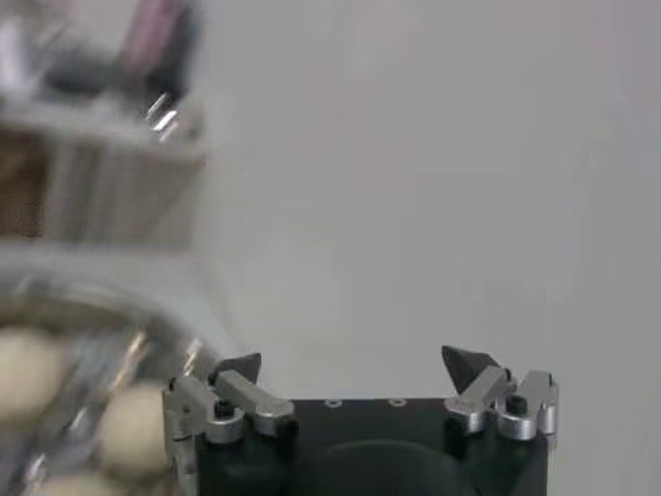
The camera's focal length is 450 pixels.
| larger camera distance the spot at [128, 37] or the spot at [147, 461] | the spot at [128, 37] |
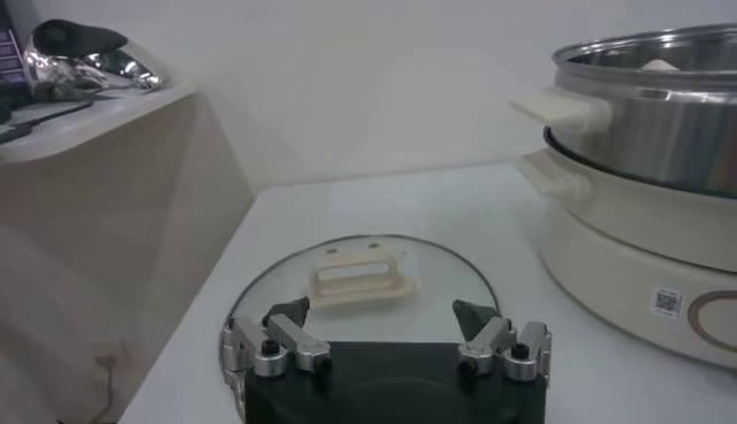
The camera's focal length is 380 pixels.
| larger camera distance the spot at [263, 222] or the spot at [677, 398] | the spot at [263, 222] |
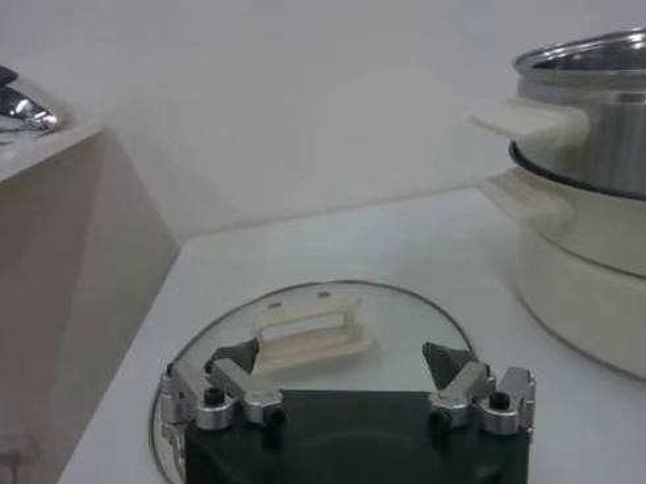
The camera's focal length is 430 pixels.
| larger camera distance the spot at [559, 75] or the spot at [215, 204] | the spot at [215, 204] |
